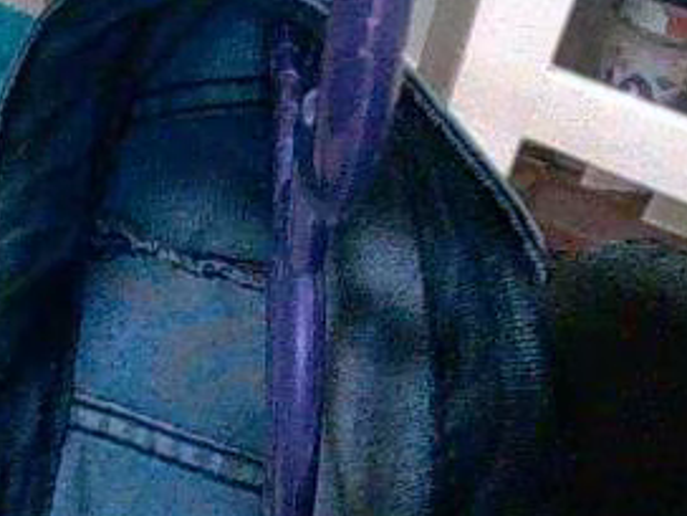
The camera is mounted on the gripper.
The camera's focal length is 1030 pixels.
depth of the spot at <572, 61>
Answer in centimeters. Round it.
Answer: 75 cm, roughly.
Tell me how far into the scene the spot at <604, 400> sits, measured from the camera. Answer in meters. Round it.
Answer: Roughly 0.10 m from the viewpoint.
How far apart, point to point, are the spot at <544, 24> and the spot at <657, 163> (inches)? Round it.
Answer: It comes to 5 in.
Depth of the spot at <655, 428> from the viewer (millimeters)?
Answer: I'd say 91 mm.
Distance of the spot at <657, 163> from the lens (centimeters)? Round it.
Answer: About 76 cm from the camera.
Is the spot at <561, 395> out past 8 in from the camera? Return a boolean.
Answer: False
